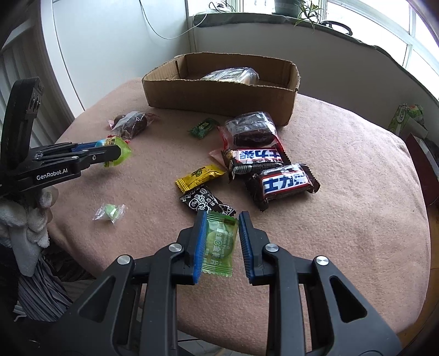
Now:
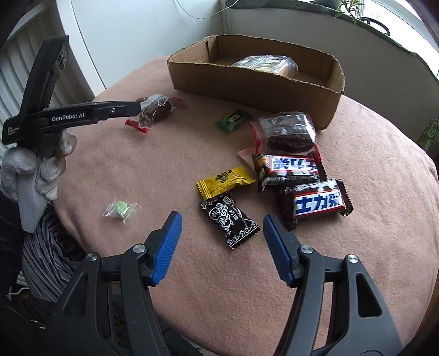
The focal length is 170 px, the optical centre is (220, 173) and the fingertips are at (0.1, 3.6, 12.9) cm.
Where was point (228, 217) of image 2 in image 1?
[206, 205]
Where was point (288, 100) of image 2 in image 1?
[250, 104]
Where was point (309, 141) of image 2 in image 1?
[270, 134]
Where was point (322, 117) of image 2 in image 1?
[282, 115]
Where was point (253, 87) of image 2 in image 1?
[219, 96]
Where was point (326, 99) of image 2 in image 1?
[283, 98]
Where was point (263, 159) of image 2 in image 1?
[230, 153]
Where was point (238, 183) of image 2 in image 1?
[211, 175]
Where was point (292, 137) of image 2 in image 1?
[254, 133]
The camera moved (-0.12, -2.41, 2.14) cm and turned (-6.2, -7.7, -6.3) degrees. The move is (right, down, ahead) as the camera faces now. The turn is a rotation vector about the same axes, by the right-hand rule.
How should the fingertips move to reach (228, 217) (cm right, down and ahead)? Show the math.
In image 1: (206, 205)
Lens distortion: small
Corrected for the turn = (206, 205) rotated by (6.2, 7.7, 6.3) degrees = (227, 186)
Disparity in y = 186 - 217 = -31 px
Pixels from centre = 186 - 173 = 13 px
Depth = (focal length × move down - pixels from centre × move ahead) / disparity = (170 × (-2.41) - 13 × 2.14) / (-31) = (-409.7 - 27.82) / (-31) = -437.52 / (-31) = 14.1 cm
Right of the camera ≈ 0.7 cm
Down from the camera ≈ 3.8 cm
From the fingertips = (right, down, depth) - fingertips = (0.7, 3.8, 14.1) - (0.1, 3.6, 12.9) = (0.6, 0.2, 1.2) cm
Would closing now pinch that exact spot? maybe
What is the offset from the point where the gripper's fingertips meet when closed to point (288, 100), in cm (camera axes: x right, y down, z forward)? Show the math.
In image 1: (250, 104)
Lens distortion: too large to triangulate
Depth by eye ≈ 17.8 cm
Right of the camera ≈ 8.2 cm
Down from the camera ≈ -8.8 cm
From the fingertips = (right, down, depth) - fingertips = (8.2, -8.8, 17.8) - (0.1, 3.6, 12.9) = (8.1, -12.4, 4.9) cm
Would closing now pinch that exact spot? no
